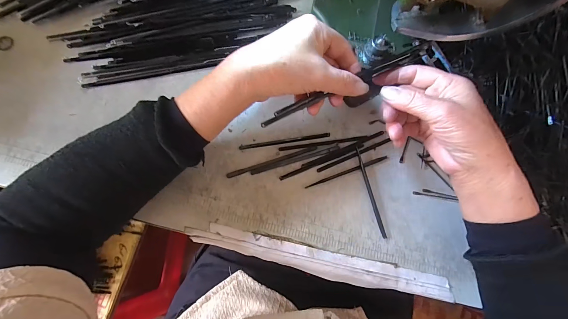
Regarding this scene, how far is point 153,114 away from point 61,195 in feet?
0.282

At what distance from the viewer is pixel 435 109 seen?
0.232 meters

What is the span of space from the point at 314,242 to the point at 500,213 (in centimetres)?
16.3

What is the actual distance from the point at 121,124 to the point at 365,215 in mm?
238

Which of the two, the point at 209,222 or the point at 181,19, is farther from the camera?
the point at 181,19

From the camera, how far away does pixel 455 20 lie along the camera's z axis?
0.744 ft

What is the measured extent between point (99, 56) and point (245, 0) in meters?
0.177

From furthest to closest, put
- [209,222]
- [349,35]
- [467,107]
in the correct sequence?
[349,35]
[209,222]
[467,107]

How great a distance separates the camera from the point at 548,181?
29.7 centimetres

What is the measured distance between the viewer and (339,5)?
32.1 cm

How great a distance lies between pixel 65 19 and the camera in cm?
31.3

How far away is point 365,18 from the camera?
0.315 meters

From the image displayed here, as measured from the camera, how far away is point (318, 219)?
28.2 cm

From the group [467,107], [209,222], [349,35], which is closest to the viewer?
[467,107]

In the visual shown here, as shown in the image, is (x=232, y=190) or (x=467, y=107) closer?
(x=467, y=107)

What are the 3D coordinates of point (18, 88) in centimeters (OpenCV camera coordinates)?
(-28.5, -7.7, 29.5)

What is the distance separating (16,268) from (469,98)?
35.1 centimetres

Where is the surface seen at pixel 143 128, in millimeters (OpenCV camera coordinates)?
(-104, -23, 202)

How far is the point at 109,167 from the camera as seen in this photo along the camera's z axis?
20.2 centimetres

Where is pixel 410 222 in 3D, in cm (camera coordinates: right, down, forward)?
(13.3, 6.6, 28.8)

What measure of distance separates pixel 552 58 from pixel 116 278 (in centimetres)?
65.0

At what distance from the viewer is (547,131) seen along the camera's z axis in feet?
0.949

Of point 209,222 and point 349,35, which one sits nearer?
point 209,222
